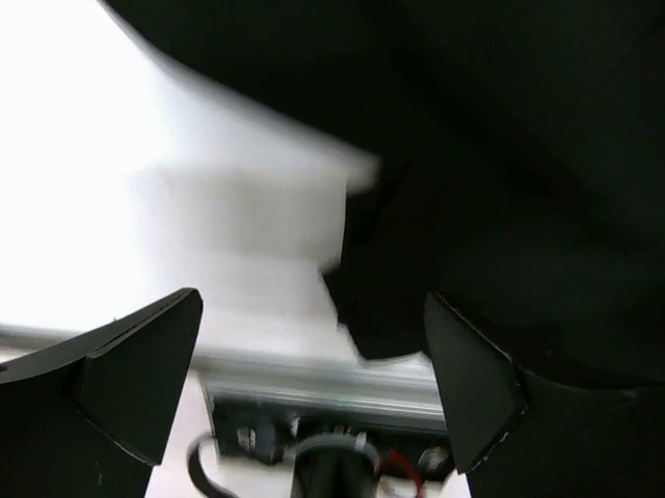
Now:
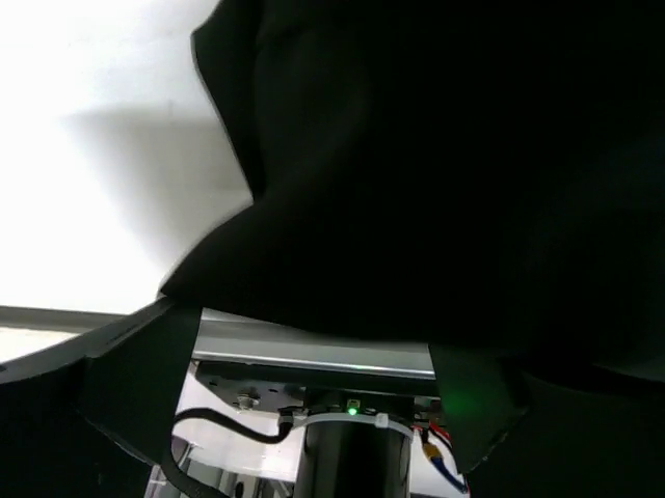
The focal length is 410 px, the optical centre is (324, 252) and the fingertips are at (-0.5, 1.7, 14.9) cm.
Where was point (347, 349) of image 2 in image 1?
[340, 380]
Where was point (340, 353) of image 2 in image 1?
[333, 385]
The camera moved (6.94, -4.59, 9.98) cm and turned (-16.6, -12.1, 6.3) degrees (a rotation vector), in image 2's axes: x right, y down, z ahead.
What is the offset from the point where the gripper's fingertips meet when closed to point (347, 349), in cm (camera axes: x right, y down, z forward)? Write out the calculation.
Same point in image 1: (340, 380)
Lens distortion: small
Without the rotation = (340, 380) rotated by (16.6, 12.1, -6.3) degrees = (434, 252)
Parallax in y = 252 - 349 = -97 px
Pixels from centre = 252 - 252 = 0 px
Depth = (focal length · move down - pixels from centre · move ahead) / parallax = (410 · (-4.59) - 0 · 9.98) / (-97) = (-1881.9 - 0) / (-97) = -1881.9 / (-97) = 19.4 cm
Right of the camera = (x - centre x) · depth / focal length = (347 - 324) · 19.4 / 410 = 1.1 cm
Down from the camera = (y - centre y) · depth / focal length = (349 - 252) · 19.4 / 410 = 4.6 cm
Offset = (right, down, depth) - fingertips = (1.1, 4.6, 19.4) - (-0.5, 1.7, 14.9) = (1.6, 2.9, 4.5) cm
If I closed now, would that point be between the fingertips? no
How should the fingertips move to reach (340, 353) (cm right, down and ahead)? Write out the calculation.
Same point in image 1: (333, 385)
Lens distortion: small
Without the rotation = (333, 385) rotated by (16.6, 12.1, -6.3) degrees = (427, 257)
Parallax in y = 257 - 353 = -96 px
Pixels from centre = 257 - 252 = 5 px
Depth = (focal length · move down - pixels from centre · move ahead) / parallax = (410 · (-4.59) - 5 · 9.98) / (-96) = (-1881.9 - 49.9) / (-96) = -1931.8 / (-96) = 20.1 cm
Right of the camera = (x - centre x) · depth / focal length = (340 - 324) · 20.1 / 410 = 0.8 cm
Down from the camera = (y - centre y) · depth / focal length = (353 - 252) · 20.1 / 410 = 5.0 cm
Offset = (right, down, depth) - fingertips = (0.8, 5.0, 20.1) - (-0.5, 1.7, 14.9) = (1.3, 3.3, 5.2) cm
If I closed now, would that point be between the fingertips? no
